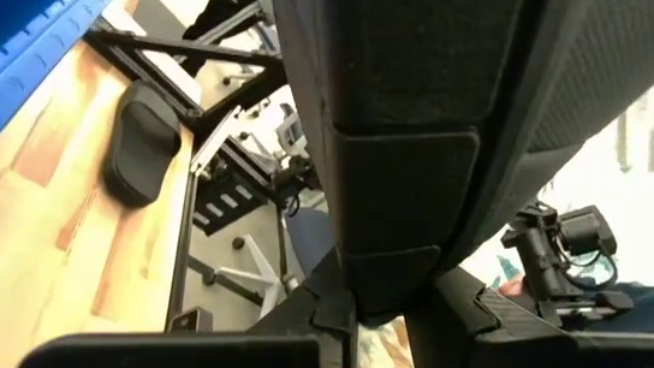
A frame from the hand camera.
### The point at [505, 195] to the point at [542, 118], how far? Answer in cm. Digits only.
1.5

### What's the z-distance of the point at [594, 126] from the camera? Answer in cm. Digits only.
5.8

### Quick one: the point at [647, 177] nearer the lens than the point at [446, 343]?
No

